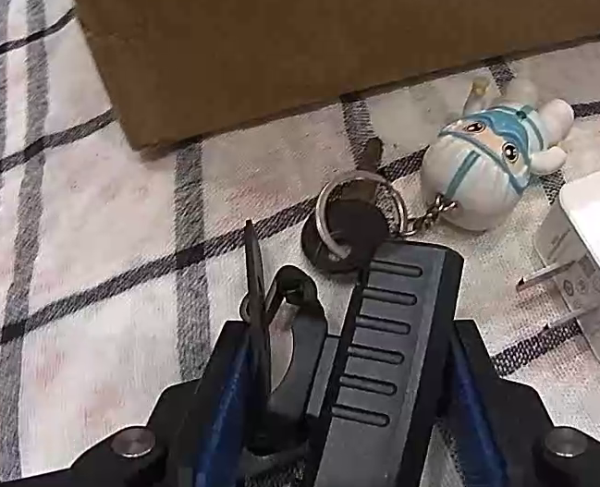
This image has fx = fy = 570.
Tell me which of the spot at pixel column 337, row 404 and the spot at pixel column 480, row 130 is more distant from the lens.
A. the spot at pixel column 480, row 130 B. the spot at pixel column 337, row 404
A
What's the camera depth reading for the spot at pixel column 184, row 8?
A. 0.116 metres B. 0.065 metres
A
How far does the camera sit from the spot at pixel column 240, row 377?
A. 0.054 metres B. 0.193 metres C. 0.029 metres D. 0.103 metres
D
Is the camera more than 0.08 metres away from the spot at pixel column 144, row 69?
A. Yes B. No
A
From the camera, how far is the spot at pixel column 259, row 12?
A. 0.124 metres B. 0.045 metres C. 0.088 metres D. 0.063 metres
A
